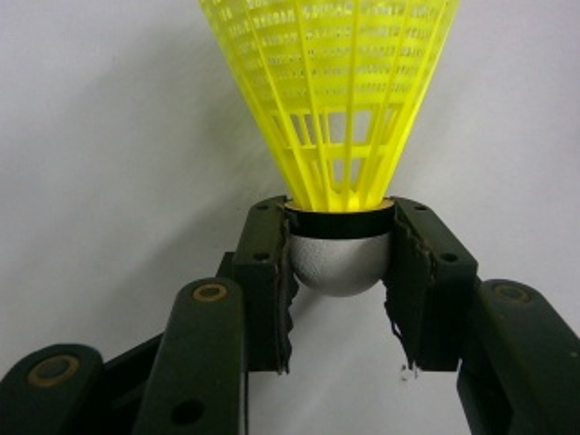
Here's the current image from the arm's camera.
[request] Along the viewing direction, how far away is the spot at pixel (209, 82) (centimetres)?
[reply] about 12.8 centimeters
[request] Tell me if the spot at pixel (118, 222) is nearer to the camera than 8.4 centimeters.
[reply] no
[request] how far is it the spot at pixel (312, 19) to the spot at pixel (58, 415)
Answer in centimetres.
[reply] about 6.6 centimeters
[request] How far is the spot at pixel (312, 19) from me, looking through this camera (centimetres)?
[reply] about 6.2 centimeters
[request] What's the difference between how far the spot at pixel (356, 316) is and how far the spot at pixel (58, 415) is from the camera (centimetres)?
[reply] about 8.0 centimeters
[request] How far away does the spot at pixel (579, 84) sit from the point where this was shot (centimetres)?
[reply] about 14.6 centimeters
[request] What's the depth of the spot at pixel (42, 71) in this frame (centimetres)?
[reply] about 12.1 centimeters
